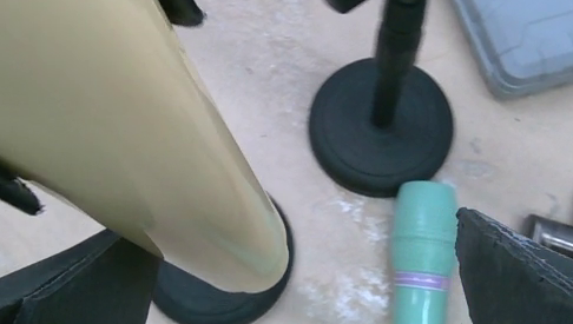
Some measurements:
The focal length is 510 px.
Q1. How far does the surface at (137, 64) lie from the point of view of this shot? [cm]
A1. Somewhere near 8.4 centimeters.

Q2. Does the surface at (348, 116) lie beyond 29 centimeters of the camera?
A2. Yes.

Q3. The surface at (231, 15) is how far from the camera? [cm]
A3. 43.1 centimeters, roughly.

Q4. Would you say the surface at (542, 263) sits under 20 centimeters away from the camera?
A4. Yes.

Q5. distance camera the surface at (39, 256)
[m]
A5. 0.387 meters or so.

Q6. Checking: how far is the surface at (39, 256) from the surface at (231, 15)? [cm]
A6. Looks like 24.0 centimeters.

